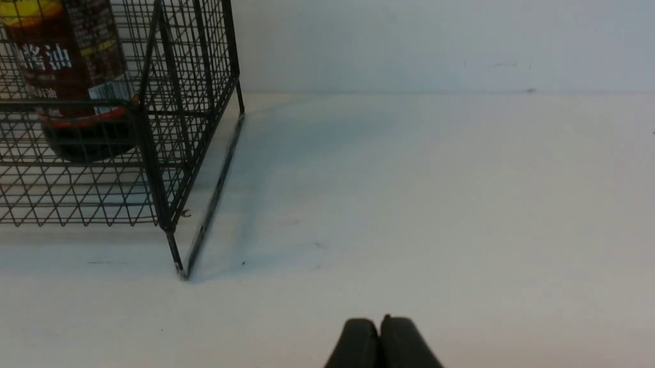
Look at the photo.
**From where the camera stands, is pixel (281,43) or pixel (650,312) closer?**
Pixel (650,312)

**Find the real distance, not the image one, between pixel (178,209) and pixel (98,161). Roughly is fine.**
91 millimeters

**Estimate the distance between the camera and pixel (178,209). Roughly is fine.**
372 millimeters

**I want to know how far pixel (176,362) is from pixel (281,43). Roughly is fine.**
341 millimeters

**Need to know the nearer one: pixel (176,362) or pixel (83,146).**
Pixel (176,362)

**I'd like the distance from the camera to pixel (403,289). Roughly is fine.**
350 millimeters

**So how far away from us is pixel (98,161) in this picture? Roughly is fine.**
425 millimeters

